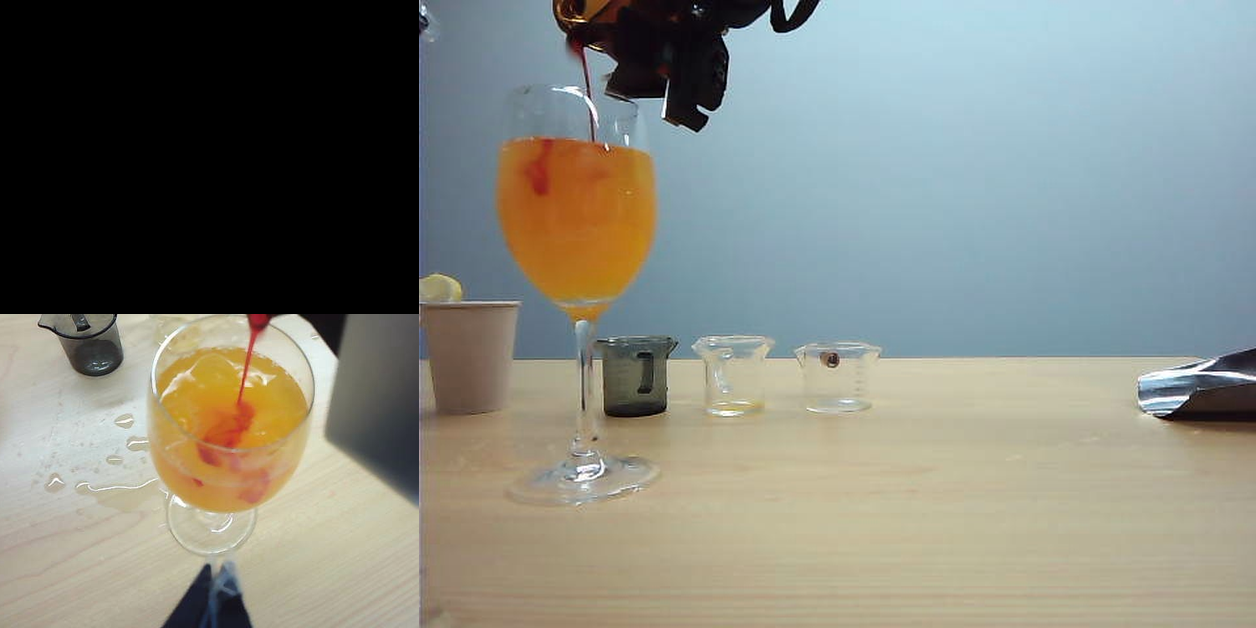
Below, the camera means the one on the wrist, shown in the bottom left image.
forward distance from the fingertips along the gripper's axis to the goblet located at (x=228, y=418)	8.2 cm
